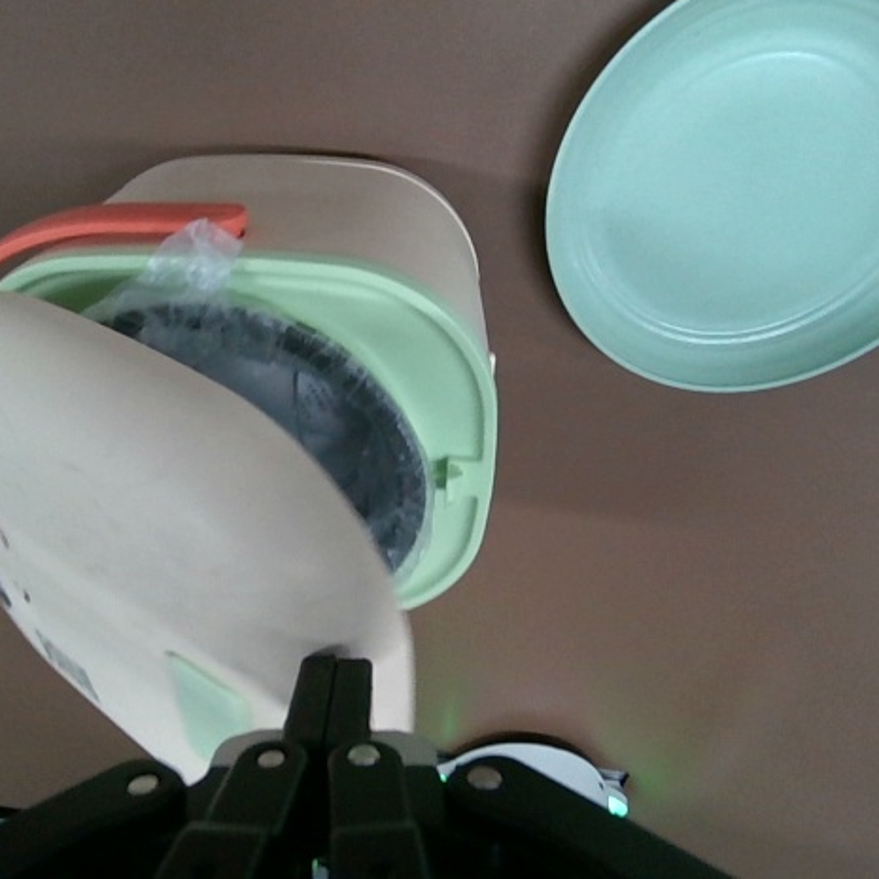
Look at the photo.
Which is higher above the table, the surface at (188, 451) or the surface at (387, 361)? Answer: The surface at (188, 451) is higher.
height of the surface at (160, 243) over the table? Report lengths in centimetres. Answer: It's 14.7 centimetres up.
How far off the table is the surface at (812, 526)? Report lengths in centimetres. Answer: It's 0.0 centimetres up.
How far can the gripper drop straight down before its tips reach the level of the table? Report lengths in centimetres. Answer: The drop is 26.5 centimetres.
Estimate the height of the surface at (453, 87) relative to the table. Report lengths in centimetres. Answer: Its height is 0.0 centimetres.
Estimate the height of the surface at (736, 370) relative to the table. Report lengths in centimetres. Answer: It's 1.8 centimetres up.
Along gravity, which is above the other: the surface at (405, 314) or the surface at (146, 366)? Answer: The surface at (146, 366) is higher.
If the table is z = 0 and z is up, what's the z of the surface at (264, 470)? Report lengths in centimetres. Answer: It's 23.7 centimetres up.
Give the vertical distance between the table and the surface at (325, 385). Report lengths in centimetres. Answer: Its height is 16.7 centimetres.
